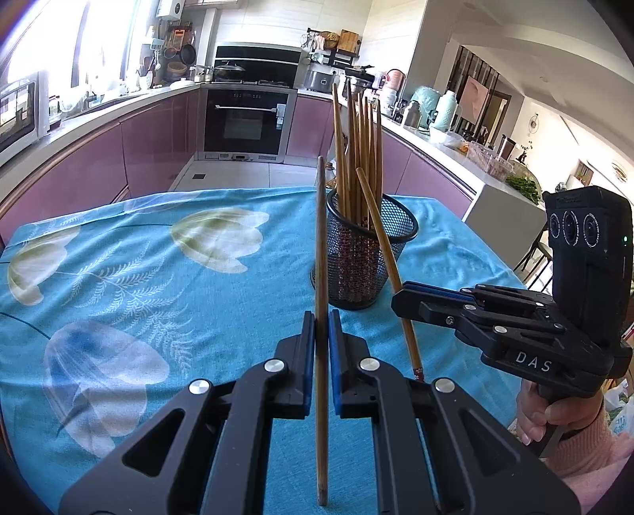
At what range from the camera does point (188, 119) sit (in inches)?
63.98

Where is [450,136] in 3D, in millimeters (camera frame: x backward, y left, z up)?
(-869, -577, 528)

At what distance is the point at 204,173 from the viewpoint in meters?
1.908

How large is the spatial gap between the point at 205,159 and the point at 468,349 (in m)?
2.520

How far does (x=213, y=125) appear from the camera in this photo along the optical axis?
190.0 centimetres

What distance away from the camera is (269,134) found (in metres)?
2.100

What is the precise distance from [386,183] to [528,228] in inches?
28.56

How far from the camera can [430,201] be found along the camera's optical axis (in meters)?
0.530

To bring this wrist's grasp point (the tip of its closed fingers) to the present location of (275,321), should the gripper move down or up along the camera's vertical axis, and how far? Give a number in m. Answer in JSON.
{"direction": "down", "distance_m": 0.026}

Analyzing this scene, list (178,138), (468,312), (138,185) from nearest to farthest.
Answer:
(468,312) < (138,185) < (178,138)

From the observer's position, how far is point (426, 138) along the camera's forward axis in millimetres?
907

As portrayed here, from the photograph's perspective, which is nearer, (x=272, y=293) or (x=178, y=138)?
(x=272, y=293)

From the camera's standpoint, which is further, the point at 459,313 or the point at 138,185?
the point at 138,185

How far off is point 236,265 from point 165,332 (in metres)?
0.109

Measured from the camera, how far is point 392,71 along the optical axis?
1293mm

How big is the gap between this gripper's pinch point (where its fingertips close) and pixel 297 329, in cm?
9.5

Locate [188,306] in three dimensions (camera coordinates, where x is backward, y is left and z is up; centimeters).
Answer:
(-20.5, 12.5, -4.8)

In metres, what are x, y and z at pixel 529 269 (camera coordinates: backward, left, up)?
(-2.070, -2.462, -0.165)

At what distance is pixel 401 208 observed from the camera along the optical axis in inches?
9.39

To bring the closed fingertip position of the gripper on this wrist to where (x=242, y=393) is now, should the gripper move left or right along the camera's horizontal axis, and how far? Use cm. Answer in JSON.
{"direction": "left", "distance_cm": 2.4}

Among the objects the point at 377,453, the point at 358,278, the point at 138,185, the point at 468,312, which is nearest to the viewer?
the point at 377,453

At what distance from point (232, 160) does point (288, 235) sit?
224.8 centimetres

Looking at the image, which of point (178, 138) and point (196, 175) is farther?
point (196, 175)

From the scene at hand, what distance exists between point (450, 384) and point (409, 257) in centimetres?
29.1

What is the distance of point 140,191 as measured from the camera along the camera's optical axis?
1004 millimetres

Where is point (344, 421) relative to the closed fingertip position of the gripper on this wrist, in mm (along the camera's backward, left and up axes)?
(-28, -20, -95)

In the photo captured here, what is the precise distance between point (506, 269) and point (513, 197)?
431mm
